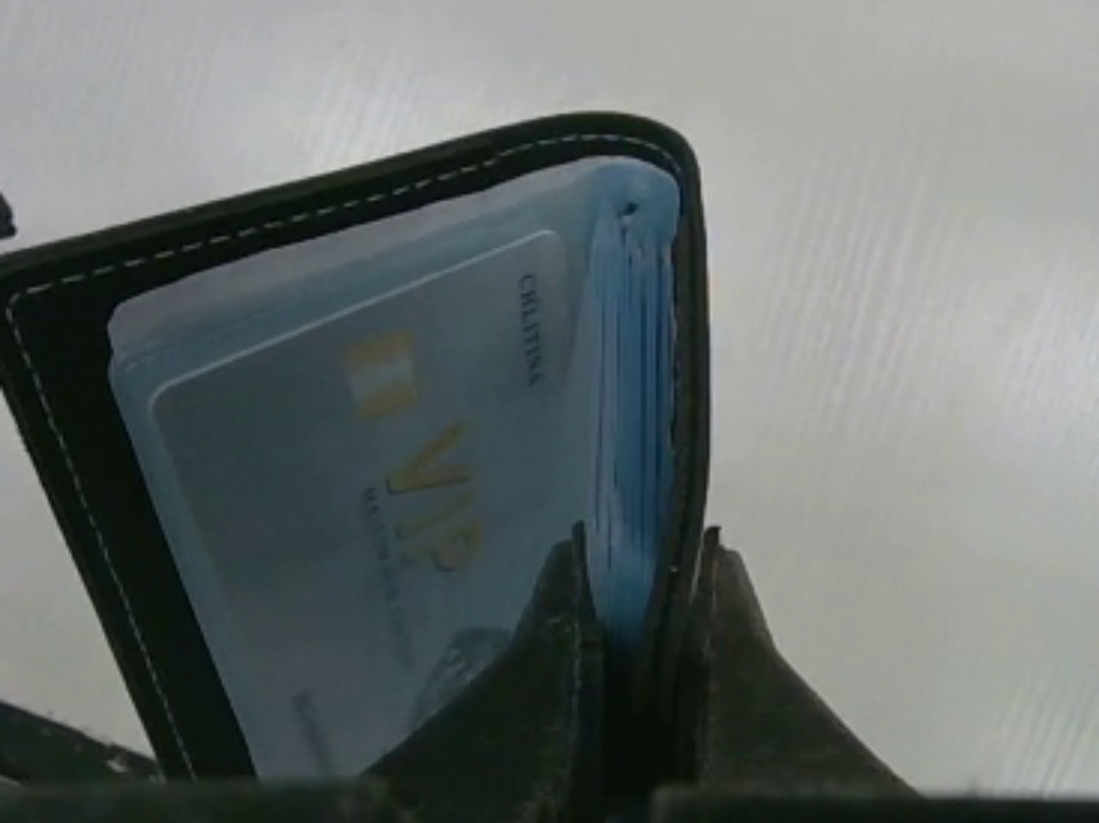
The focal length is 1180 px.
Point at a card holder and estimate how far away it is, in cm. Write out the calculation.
Position in the image: (217, 357)
Opposite edges: (70, 549), (705, 386)
Size in the image = √((705 - 70)² + (549 - 386)²) = 656 px
Real size ≈ 7.5 cm
Depth = focal length · real size / size in the image = 1180 · 7.5 / 656 = 13.5 cm
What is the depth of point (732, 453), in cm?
39.4
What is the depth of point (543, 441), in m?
0.154
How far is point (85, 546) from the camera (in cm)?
13.3
